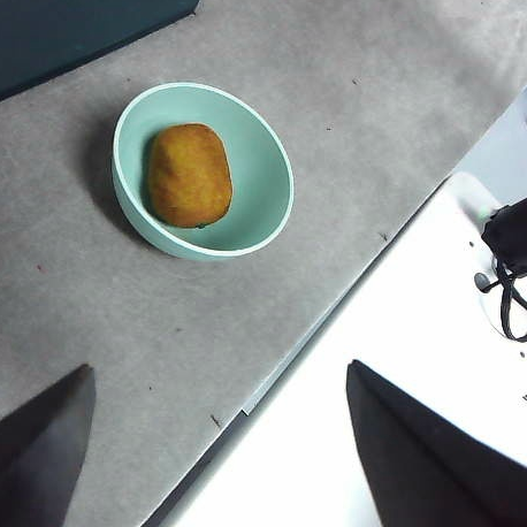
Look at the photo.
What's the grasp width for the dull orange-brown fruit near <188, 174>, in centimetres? I'd estimate 5.4 centimetres.
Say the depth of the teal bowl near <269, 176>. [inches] I'd say 14.2 inches.
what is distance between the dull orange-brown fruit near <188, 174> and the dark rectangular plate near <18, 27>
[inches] Estimated: 6.3 inches.
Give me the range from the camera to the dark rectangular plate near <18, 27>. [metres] Roughly 0.357 metres.
